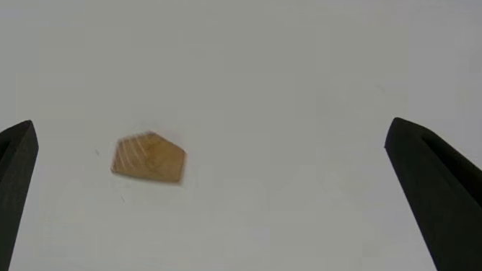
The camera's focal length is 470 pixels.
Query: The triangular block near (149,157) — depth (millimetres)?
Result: The camera is separated from the triangular block near (149,157) by 300mm.
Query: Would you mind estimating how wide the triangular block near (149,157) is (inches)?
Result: A gripper closing on the triangular block near (149,157) needs an opening of about 1.3in.
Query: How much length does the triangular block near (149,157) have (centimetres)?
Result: The object referred to as the triangular block near (149,157) is roughly 4.9cm long.
